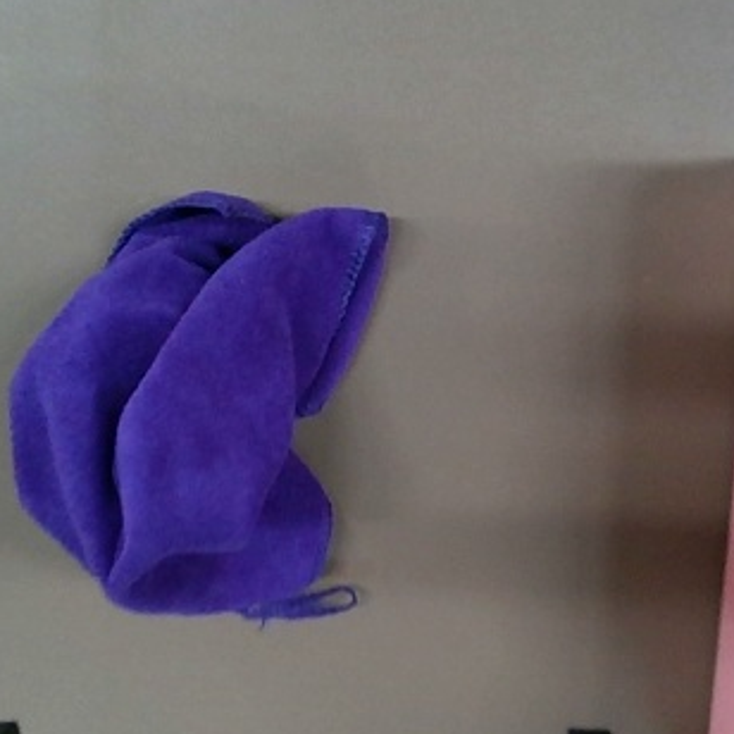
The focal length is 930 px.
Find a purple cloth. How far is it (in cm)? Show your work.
Pixel: (158, 394)
Opposite edges: (15, 374), (293, 417)
Size in the image = sqrt((293 - 15)^2 + (417 - 374)^2) = 281 px
Real size: about 9.8 cm
Distance = focal length * real size / size in the image = 930 * 9.8 / 281 = 32.4 cm
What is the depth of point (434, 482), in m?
0.382
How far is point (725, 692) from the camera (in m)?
0.387
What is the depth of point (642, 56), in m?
0.335
